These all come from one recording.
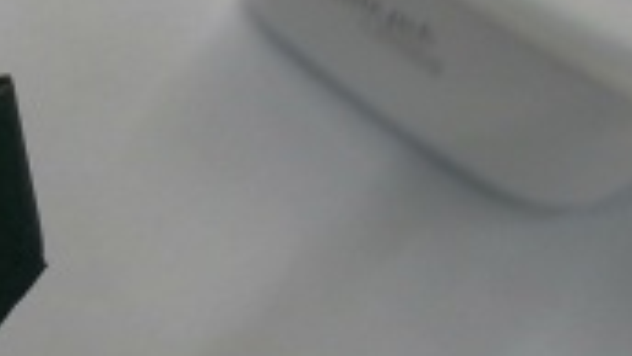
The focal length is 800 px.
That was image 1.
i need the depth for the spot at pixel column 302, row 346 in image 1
152 millimeters
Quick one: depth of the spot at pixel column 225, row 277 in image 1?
158 millimeters
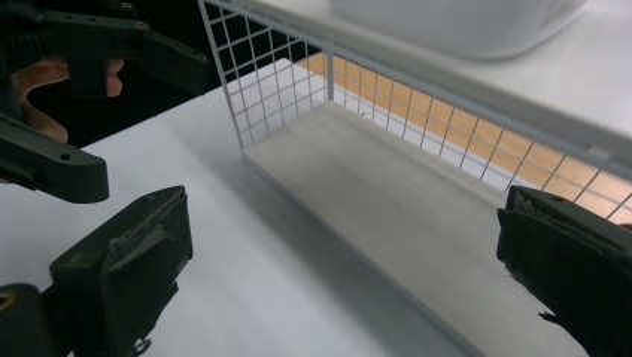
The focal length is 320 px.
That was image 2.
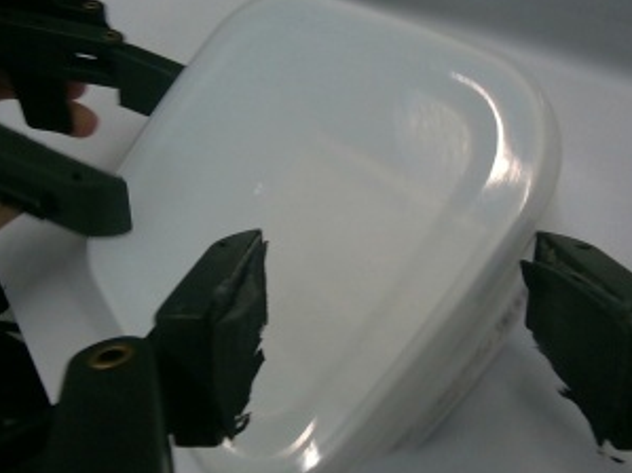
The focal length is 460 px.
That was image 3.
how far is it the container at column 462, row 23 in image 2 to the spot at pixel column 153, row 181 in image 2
367 millimeters
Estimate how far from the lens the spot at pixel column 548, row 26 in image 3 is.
170 millimeters
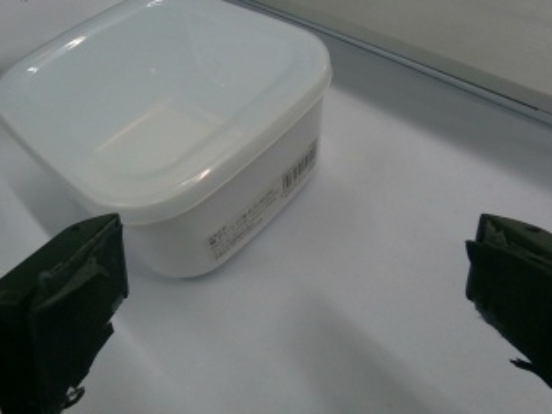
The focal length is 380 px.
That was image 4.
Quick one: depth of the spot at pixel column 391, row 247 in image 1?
165 millimeters
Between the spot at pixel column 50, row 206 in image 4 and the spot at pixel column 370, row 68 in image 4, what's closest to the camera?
the spot at pixel column 50, row 206 in image 4
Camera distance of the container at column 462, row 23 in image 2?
131 millimeters
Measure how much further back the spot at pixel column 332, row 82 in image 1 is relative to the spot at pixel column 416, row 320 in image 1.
26 millimeters
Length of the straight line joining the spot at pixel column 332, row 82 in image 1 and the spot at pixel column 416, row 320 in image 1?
59 millimeters
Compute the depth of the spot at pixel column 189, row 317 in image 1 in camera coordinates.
153 millimeters
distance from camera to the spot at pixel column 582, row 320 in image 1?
161 millimeters
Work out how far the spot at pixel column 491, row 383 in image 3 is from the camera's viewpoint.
135 millimeters
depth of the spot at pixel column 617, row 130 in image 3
142 millimeters
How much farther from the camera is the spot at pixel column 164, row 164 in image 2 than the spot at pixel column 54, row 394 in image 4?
348 millimeters
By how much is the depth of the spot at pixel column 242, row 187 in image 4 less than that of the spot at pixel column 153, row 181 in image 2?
249 millimeters
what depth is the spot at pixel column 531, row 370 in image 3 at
131 millimeters
